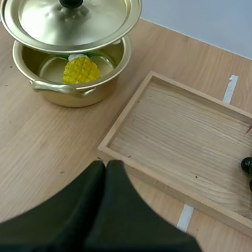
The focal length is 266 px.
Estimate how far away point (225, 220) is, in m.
0.310
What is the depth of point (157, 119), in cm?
39.0
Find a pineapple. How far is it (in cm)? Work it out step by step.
Location: (79, 69)
Edge pixels: (64, 69), (99, 69)
Span in pixels = 99 − 64 = 35 px
Physical span ≈ 4.9 cm
Depth = focal length × physical span ÷ span in pixels = 266 × 4.9 ÷ 35 = 37.2 cm
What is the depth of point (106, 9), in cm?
33.8
